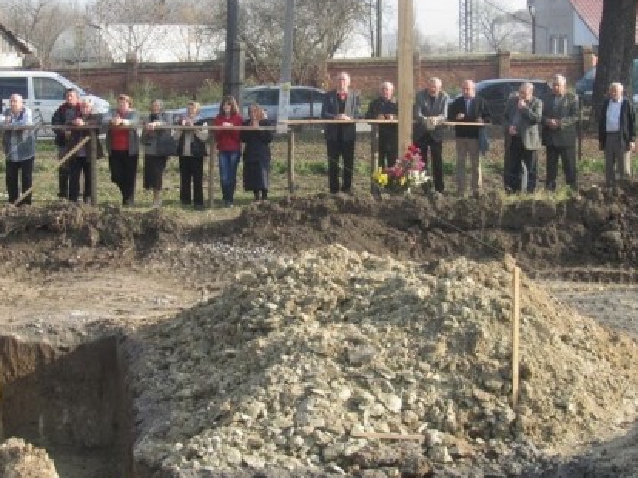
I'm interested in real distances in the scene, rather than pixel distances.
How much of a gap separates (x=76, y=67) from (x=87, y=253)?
2591 centimetres

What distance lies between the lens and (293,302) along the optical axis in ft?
33.1

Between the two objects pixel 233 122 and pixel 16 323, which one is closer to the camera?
pixel 16 323

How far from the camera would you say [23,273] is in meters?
14.9

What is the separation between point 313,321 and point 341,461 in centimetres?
178

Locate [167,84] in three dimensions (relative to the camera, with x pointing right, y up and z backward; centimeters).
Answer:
(-454, 463, -3891)

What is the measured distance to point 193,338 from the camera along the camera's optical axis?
10.6 m

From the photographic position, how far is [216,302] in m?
10.9

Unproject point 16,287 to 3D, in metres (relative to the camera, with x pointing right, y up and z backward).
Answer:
(-3.30, -0.53, -14.24)

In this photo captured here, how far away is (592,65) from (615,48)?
13.3 meters

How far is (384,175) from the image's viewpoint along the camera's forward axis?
54.6 ft

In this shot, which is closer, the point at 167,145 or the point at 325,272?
the point at 325,272

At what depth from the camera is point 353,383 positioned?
8882 millimetres

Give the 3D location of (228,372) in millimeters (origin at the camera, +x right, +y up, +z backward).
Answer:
(-658, -973, -9537)

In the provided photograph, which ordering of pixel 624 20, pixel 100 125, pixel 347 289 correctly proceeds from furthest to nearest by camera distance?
1. pixel 624 20
2. pixel 100 125
3. pixel 347 289

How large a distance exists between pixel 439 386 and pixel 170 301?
503cm

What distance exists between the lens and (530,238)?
15174mm

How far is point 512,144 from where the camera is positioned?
17099mm

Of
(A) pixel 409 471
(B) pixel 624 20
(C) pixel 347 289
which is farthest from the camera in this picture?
(B) pixel 624 20

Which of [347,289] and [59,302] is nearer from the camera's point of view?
[347,289]

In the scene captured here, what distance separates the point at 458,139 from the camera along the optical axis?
56.3 ft

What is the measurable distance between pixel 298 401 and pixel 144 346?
2531mm

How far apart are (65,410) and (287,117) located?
15.7m
